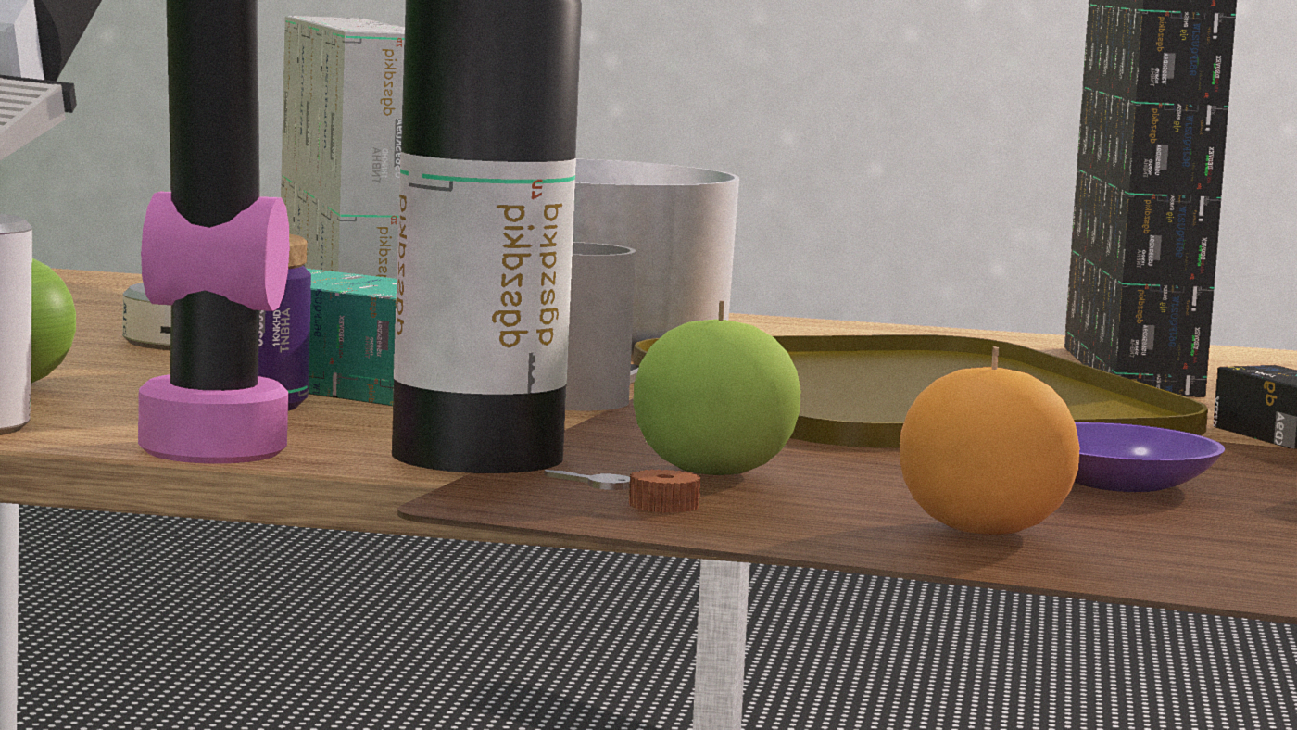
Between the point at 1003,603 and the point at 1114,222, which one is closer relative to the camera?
the point at 1114,222

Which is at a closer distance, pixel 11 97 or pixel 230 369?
pixel 11 97

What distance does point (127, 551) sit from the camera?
4470mm

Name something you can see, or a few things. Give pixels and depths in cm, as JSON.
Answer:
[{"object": "key", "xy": [594, 480], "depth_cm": 128.5}, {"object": "bowl", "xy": [1140, 446], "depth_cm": 139.4}]

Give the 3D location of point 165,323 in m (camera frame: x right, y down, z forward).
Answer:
(-0.304, -0.026, 1.659)

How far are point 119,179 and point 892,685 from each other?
219.9 cm

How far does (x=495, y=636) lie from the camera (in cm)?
402.6

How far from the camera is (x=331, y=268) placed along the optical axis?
1692 millimetres

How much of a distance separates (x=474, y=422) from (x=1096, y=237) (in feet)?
1.972

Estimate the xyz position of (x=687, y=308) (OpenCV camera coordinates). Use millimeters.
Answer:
(26, -37, 1722)

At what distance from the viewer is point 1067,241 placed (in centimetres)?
492.9

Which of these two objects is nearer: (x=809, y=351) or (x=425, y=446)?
(x=425, y=446)

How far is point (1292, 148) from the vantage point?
482.1 centimetres

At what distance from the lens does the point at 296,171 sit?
1.845 m

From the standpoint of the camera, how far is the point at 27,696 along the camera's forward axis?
3.604m

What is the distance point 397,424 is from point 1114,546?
0.365 meters

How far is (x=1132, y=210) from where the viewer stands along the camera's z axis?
164.7 centimetres

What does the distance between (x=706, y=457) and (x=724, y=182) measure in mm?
464
